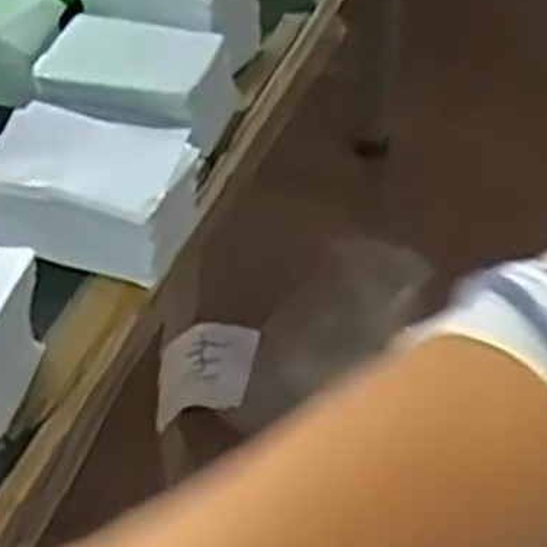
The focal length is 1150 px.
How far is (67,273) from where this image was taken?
53.7 centimetres

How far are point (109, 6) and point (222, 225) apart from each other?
0.783m

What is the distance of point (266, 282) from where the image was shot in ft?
4.745

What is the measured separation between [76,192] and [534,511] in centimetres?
25.7

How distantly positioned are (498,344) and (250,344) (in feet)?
1.045

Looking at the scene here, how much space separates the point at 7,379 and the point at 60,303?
62mm

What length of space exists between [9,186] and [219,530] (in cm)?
25.5

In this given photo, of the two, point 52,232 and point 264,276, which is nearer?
point 52,232

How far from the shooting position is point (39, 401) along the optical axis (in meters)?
0.486

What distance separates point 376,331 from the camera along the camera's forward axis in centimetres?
143.1

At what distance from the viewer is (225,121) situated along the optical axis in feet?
1.943

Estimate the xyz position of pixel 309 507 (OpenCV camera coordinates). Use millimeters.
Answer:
(10, 66, 326)

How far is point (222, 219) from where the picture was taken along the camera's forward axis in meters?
1.417

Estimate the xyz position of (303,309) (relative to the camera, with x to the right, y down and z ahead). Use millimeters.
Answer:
(38, 46, 1453)

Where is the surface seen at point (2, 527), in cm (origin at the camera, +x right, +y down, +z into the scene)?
(-11.2, 10.5, 46.7)

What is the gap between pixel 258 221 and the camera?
4.658 feet

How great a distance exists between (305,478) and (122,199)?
0.684 ft

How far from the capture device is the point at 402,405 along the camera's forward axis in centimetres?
33.7

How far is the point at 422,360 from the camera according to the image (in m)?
0.339
